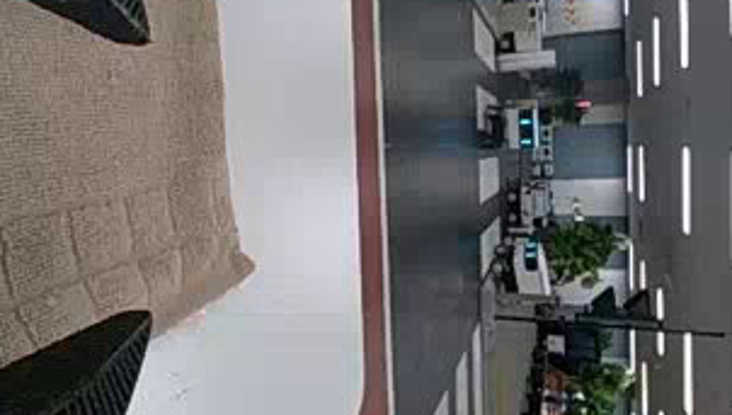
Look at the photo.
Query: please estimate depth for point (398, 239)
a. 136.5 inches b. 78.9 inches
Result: a
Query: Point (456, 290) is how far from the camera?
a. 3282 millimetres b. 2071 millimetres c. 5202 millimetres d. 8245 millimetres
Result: c
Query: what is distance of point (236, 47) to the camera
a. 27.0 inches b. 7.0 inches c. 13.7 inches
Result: c
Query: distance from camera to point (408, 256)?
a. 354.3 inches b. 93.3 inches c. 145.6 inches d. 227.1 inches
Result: c
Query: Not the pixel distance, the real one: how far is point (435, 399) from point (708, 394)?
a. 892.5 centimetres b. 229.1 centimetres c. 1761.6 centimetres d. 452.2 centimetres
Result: d
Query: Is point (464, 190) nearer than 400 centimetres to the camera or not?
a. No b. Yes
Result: a
